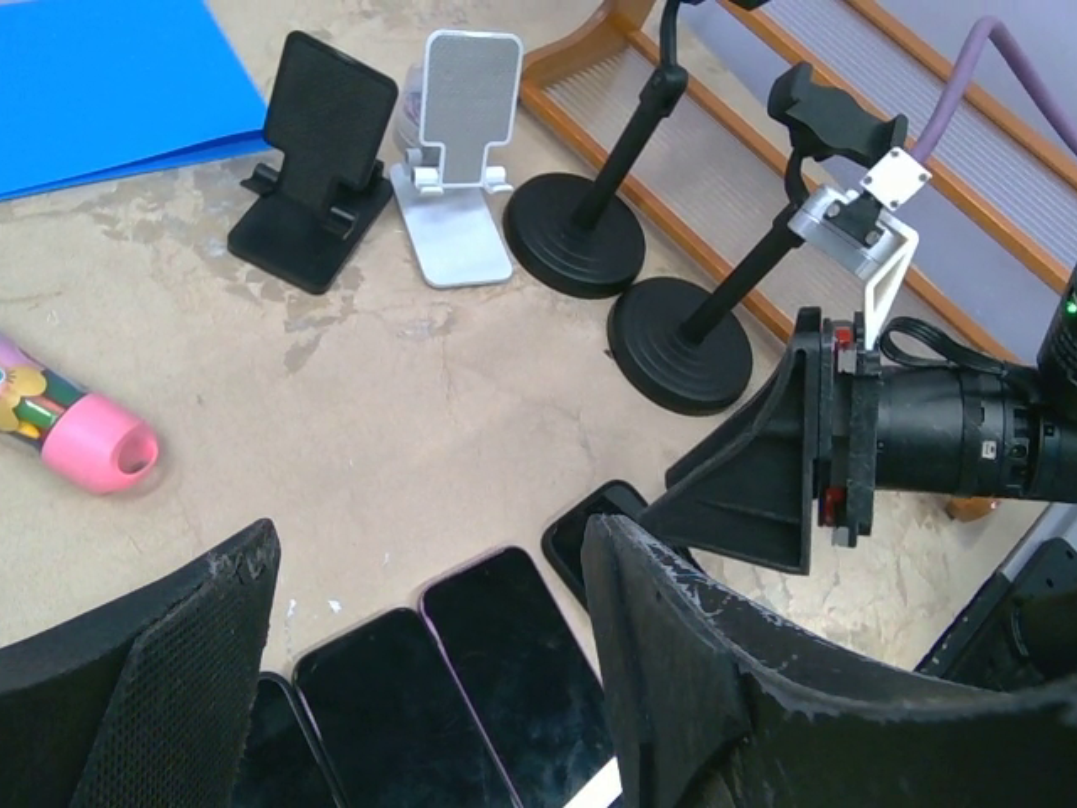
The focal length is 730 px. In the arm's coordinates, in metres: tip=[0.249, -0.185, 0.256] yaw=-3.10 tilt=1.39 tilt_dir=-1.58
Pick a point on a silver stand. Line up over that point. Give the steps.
Silver stand: pixel (458, 160)
Where the gripper would land: (326, 716)
Error right in the picture ≈ 0.042 m
Error up in the picture ≈ 0.334 m
Picture right, in the arm's axes = (cos(yaw), sin(yaw)) = (cos(-3.10), sin(-3.10)) = (-0.999, -0.042)
Picture up, in the arm's axes = (-sin(yaw), cos(yaw)) = (0.042, -0.999)
Move = error right · picture right + error up · picture up = 0.042 · (-0.999, -0.042) + 0.334 · (0.042, -0.999) = (-0.028, -0.335) m
Target = tip + move = (0.249, -0.185) + (-0.028, -0.335) = (0.221, -0.520) m
Distance to move = √((-0.028)² + (-0.335)²) = 0.336 m
Lined up before moving (within 0.02 m)? 0.336 ≥ 0.02, so no
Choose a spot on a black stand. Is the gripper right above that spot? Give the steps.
Black stand: pixel (323, 160)
Where the gripper would land: (326, 716)
Error right in the picture ≈ -0.042 m
Error up in the picture ≈ 0.292 m
Picture right, in the arm's axes = (cos(yaw), sin(yaw)) = (cos(-3.10), sin(-3.10)) = (-0.999, -0.042)
Picture up, in the arm's axes = (-sin(yaw), cos(yaw)) = (0.042, -0.999)
Move = error right · picture right + error up · picture up = -0.042 · (-0.999, -0.042) + 0.292 · (0.042, -0.999) = (0.054, -0.290) m
Target = tip + move = (0.249, -0.185) + (0.054, -0.290) = (0.303, -0.475) m
Distance to move = √(0.054² + (-0.290)²) = 0.295 m
Lined up (within 0.02 m)? 0.295 ≥ 0.02, so no
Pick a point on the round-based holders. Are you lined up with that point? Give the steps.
Round-based holders: pixel (677, 337)
Where the gripper would land: (326, 716)
Error right in the picture ≈ 0.216 m
Error up in the picture ≈ 0.258 m
Picture right, in the arm's axes = (cos(yaw), sin(yaw)) = (cos(-3.10), sin(-3.10)) = (-0.999, -0.042)
Picture up, in the arm's axes = (-sin(yaw), cos(yaw)) = (0.042, -0.999)
Move = error right · picture right + error up · picture up = 0.216 · (-0.999, -0.042) + 0.258 · (0.042, -0.999) = (-0.205, -0.267) m
Target = tip + move = (0.249, -0.185) + (-0.205, -0.267) = (0.044, -0.452) m
Distance to move = √((-0.205)² + (-0.267)²) = 0.337 m
Lined up (within 0.02 m)? 0.337 ≥ 0.02, so no
